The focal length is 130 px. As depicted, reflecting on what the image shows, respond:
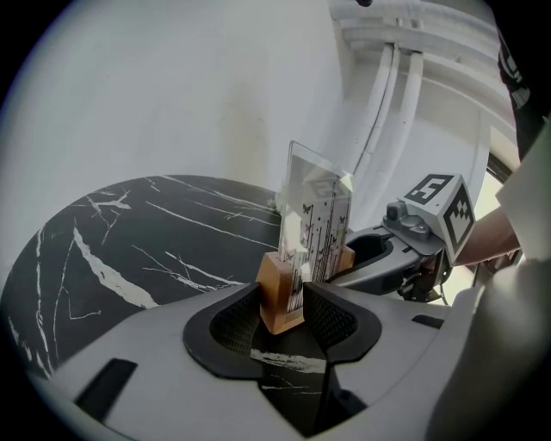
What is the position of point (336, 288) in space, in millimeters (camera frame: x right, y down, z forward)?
(46, 54, 89)

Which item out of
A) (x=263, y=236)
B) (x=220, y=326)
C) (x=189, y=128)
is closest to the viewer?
(x=220, y=326)

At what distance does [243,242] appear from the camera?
19.8 cm

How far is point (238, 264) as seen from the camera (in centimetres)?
15.6

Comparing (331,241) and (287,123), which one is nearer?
(331,241)

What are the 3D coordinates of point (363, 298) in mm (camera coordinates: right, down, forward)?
(55, 50, 67)

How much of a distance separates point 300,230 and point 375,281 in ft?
0.284

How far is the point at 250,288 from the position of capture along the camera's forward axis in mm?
97

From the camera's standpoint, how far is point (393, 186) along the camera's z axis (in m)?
0.550

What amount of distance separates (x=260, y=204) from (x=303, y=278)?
28.9 centimetres

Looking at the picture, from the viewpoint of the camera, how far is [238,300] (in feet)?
0.253

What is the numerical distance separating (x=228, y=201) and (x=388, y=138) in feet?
2.677

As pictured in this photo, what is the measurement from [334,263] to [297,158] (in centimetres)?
10.3

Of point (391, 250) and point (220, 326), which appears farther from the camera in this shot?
point (391, 250)

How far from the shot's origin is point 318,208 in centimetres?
11.2

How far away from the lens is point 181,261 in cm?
12.5

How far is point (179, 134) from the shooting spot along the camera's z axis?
1.027 feet

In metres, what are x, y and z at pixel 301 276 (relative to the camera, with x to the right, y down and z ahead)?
(0.022, 0.051, 0.109)

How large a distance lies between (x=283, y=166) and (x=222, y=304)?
0.729 m

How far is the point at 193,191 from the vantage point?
0.298 m

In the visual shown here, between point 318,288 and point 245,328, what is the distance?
0.216ft

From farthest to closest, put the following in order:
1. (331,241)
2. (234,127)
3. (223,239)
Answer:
1. (234,127)
2. (223,239)
3. (331,241)

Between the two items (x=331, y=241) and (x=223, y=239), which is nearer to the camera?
(x=331, y=241)
